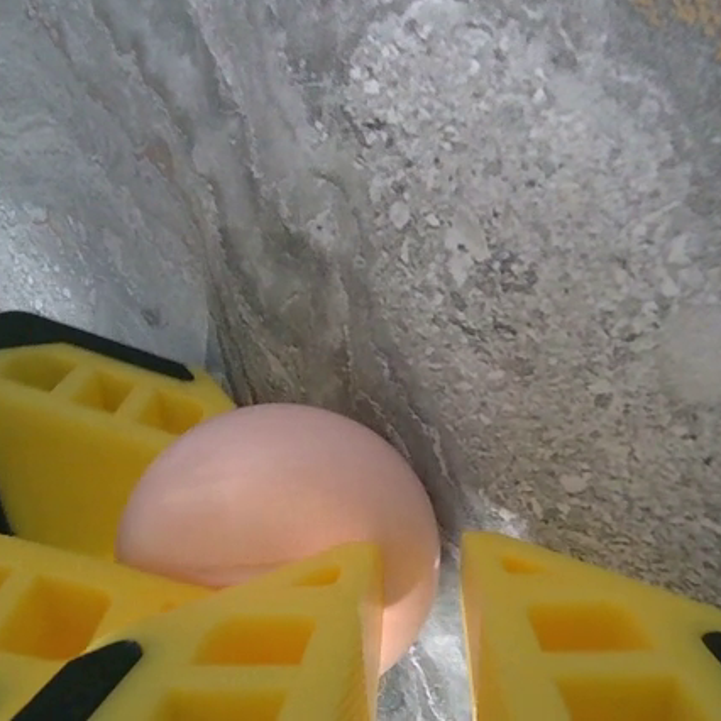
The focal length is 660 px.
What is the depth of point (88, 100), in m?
0.151
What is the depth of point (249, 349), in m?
0.133
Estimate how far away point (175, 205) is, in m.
0.138
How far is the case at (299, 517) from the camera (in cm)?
9.7
